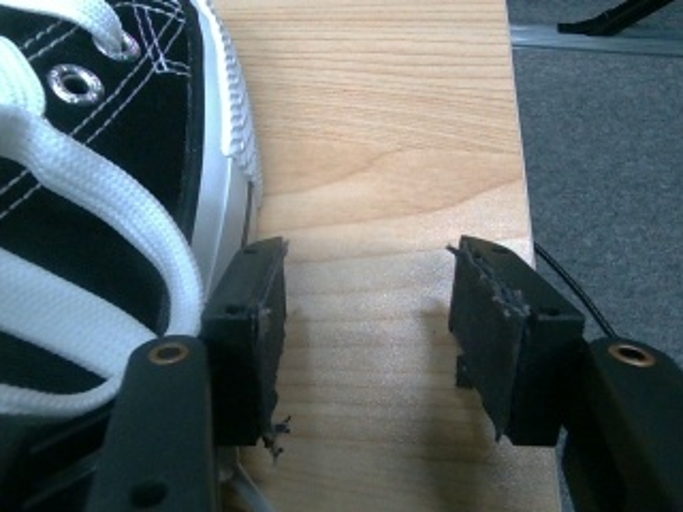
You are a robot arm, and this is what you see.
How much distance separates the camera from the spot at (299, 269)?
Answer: ~0.122 metres
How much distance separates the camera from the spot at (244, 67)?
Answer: ~0.164 metres
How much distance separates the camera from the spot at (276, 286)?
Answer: ~0.086 metres
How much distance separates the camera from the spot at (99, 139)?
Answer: ~0.087 metres
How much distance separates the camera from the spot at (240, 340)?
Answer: ~0.069 metres
